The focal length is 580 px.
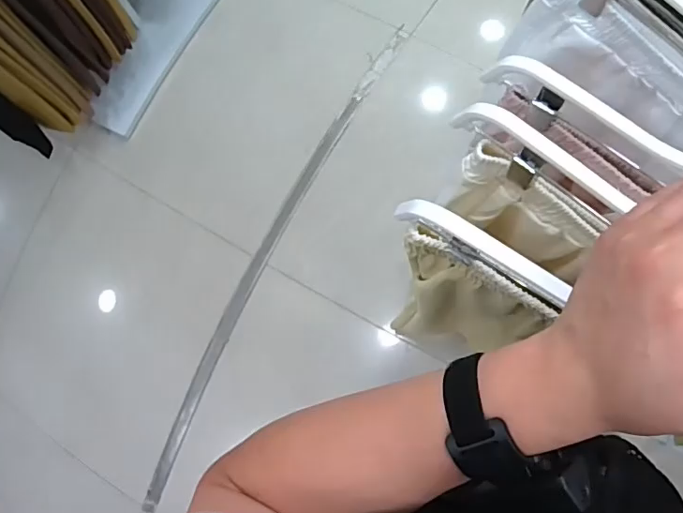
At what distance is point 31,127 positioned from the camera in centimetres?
137.1

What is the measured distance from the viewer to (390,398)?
12.69 inches

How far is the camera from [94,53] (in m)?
1.386

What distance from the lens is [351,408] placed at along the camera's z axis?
33.3 cm

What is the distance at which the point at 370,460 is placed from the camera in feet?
0.998

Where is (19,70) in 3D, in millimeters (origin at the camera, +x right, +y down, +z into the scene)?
(-823, -445, 1202)

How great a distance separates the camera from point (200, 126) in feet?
5.461

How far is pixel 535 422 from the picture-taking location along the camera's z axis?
10.50 inches

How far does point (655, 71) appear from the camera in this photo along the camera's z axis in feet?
1.454

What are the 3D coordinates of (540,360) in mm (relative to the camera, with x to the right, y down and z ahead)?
(100, 53, 276)

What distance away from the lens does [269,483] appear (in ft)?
1.089
